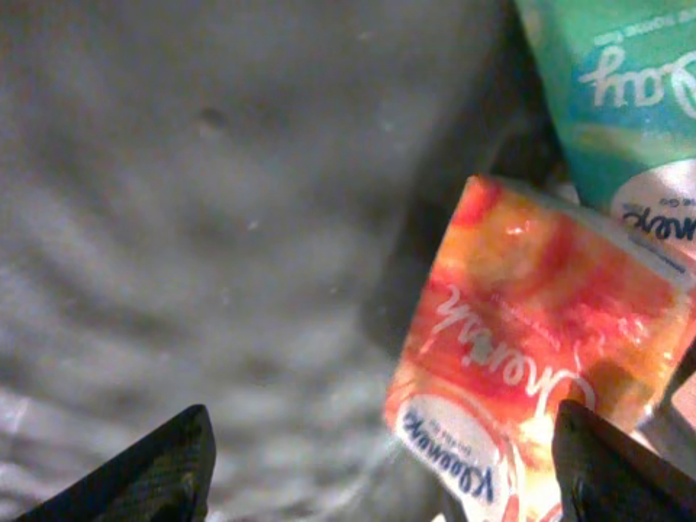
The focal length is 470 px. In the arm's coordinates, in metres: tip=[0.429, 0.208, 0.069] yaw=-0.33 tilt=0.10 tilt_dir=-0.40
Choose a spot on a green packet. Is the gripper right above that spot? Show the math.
Green packet: pixel (677, 180)
Spot straight below the gripper: (367, 303)
Gap right in the image: about 0.059 m
Gap up in the image: about 0.047 m
Image right, in the arm's axes = (cos(yaw), sin(yaw)) = (cos(-0.33), sin(-0.33)) = (0.946, -0.324)
Image up, in the arm's axes = (-sin(yaw), cos(yaw)) = (0.324, 0.946)
Move = gap right * image right + gap up * image up = 0.059 * (0.946, -0.324) + 0.047 * (0.324, 0.946) = (0.071, 0.025) m
Goal = tip + move = (0.429, 0.208) + (0.071, 0.025) = (0.500, 0.233) m
Length of the move = sqrt(0.071^2 + 0.025^2) = 0.075 m
Lined up (within 0.02 m)? 0.075 >= 0.02, so no
